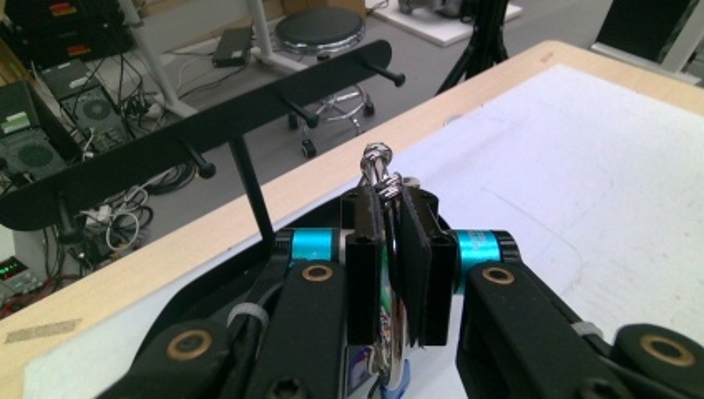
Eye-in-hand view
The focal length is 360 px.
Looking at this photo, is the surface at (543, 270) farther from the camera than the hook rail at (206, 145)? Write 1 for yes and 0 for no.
1
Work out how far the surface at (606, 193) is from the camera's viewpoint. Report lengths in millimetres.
About 400 mm
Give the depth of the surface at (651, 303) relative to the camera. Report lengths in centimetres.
About 31 cm
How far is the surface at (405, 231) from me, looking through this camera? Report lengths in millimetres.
About 95 mm
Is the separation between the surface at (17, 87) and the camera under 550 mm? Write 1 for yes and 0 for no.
0
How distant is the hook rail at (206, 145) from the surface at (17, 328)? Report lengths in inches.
About 13 in
